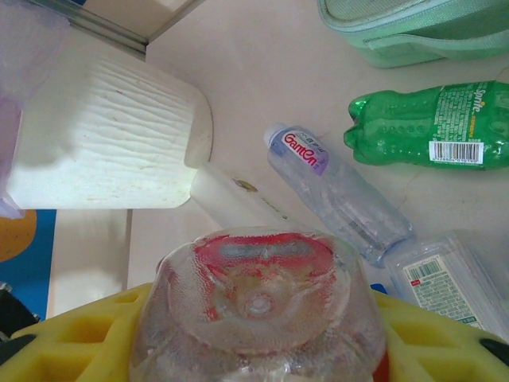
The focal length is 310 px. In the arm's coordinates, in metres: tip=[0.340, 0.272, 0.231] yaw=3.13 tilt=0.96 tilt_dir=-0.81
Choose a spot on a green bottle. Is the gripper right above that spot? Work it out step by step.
Green bottle: pixel (451, 126)
Going straight down, the gripper lands at: (424, 270)
Error right in the picture ≈ 0.024 m
Error up in the picture ≈ 0.093 m
Picture right, in the arm's axes = (cos(yaw), sin(yaw)) = (cos(3.13), sin(3.13)) = (-1.000, 0.012)
Picture up, in the arm's axes = (-sin(yaw), cos(yaw)) = (-0.012, -1.000)
Move = error right × picture right + error up × picture up = 0.024 × (-1.000, 0.012) + 0.093 × (-0.012, -1.000) = (-0.025, -0.093) m
Goal = tip + move = (0.340, 0.272) + (-0.025, -0.093) = (0.315, 0.179) m
Distance to move = √((-0.025)² + (-0.093)²) = 0.096 m
Lined up (within 0.02 m)? 0.096 ≥ 0.02, so no
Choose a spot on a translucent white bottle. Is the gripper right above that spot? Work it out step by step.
Translucent white bottle: pixel (351, 207)
Going straight down, the gripper lands at: (424, 270)
Error right in the picture ≈ -0.056 m
Error up in the picture ≈ 0.047 m
Picture right, in the arm's axes = (cos(yaw), sin(yaw)) = (cos(3.13), sin(3.13)) = (-1.000, 0.012)
Picture up, in the arm's axes = (-sin(yaw), cos(yaw)) = (-0.012, -1.000)
Move = error right × picture right + error up × picture up = -0.056 × (-1.000, 0.012) + 0.047 × (-0.012, -1.000) = (0.055, -0.048) m
Goal = tip + move = (0.340, 0.272) + (0.055, -0.048) = (0.395, 0.224) m
Distance to move = √(0.055² + (-0.048)²) = 0.073 m
Lined up (within 0.02 m)? 0.073 ≥ 0.02, so no
